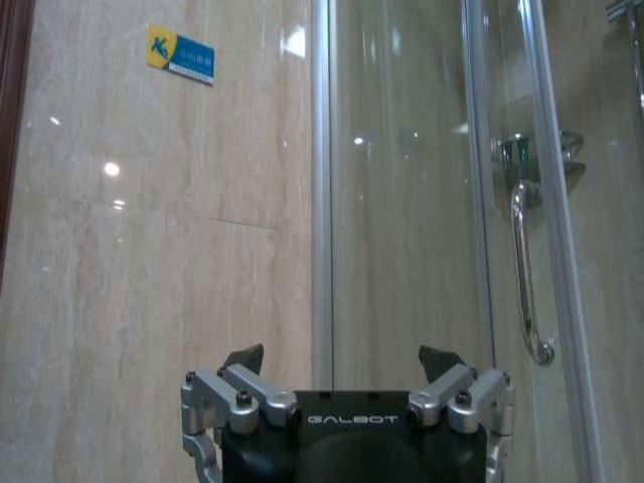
Operator: Along the viewing direction, how far away is point 324,404?
Robot: About 13.1cm
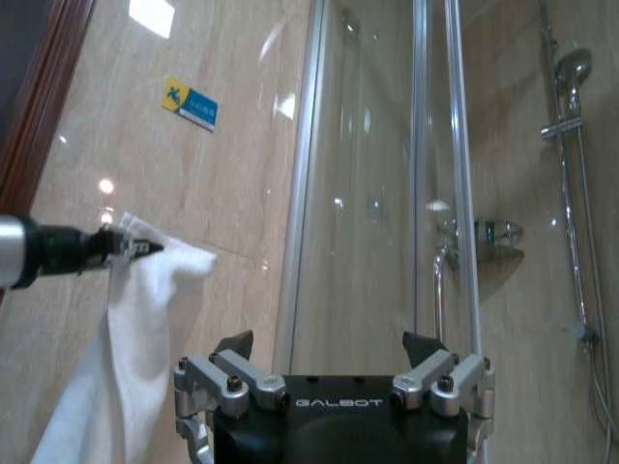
Operator: Along the viewing direction, how far away is point 416,396?
Robot: About 12.2cm
